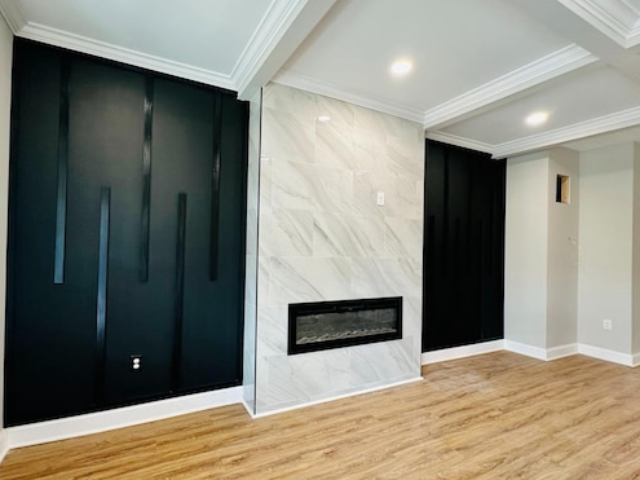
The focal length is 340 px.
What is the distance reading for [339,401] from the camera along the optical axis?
9.92ft

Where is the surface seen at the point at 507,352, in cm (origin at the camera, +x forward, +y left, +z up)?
(472, -255, -155)

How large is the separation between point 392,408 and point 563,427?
4.22ft

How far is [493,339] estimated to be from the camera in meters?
4.79

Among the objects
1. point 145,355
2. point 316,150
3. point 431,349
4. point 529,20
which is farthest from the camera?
point 431,349

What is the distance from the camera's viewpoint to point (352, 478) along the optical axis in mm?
2005

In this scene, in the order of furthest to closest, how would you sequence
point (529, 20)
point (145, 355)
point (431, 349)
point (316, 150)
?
point (431, 349)
point (316, 150)
point (145, 355)
point (529, 20)

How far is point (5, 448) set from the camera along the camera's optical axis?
2054 mm

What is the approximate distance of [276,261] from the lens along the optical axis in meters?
2.80

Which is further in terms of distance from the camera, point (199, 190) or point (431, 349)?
point (431, 349)

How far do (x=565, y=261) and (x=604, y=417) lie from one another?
2.34 m

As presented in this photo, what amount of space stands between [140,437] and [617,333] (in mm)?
5415

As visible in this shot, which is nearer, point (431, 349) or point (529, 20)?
point (529, 20)

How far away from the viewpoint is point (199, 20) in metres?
2.12

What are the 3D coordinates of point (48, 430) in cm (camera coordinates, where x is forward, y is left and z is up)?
(221, 185, -129)

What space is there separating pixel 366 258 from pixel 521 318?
111 inches

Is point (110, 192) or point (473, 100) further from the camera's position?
point (473, 100)

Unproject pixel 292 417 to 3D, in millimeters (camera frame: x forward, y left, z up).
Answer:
(2710, 229, -1436)

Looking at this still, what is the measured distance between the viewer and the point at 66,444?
7.16ft

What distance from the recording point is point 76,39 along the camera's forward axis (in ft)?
7.49

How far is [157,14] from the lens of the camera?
2.08m

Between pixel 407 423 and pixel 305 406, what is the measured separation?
846 millimetres

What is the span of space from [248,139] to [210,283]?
4.30 feet
